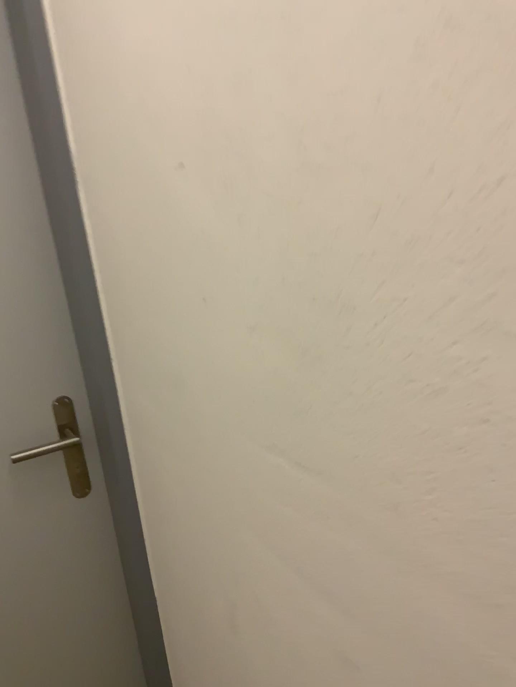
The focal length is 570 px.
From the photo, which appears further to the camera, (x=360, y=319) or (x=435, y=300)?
(x=360, y=319)

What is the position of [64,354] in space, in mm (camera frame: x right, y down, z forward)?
(-389, 37, 1153)

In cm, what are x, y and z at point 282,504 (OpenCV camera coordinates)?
(3, 20, 66)

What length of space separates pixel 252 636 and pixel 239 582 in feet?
0.27

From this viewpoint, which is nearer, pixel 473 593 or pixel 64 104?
pixel 473 593

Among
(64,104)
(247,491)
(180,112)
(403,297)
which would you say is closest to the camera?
(403,297)

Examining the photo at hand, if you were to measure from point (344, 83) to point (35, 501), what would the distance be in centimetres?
106

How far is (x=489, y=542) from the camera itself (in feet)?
1.34

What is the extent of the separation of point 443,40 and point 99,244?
0.74 m

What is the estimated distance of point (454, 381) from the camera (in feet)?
1.31

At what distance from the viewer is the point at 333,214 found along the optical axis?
0.46m

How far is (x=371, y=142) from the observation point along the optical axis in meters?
0.41

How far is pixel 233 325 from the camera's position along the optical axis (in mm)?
649

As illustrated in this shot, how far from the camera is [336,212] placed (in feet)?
1.51

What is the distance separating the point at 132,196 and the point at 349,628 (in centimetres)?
62

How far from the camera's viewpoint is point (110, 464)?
116 centimetres

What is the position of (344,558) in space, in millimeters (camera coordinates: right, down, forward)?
(88, 224, 575)

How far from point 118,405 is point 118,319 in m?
0.19

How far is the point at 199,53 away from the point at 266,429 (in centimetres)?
41

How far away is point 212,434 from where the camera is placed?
0.78 metres

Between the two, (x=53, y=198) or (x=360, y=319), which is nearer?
(x=360, y=319)

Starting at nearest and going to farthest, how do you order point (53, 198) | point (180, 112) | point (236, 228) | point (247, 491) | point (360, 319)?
point (360, 319), point (236, 228), point (180, 112), point (247, 491), point (53, 198)

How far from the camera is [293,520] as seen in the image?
0.65 m
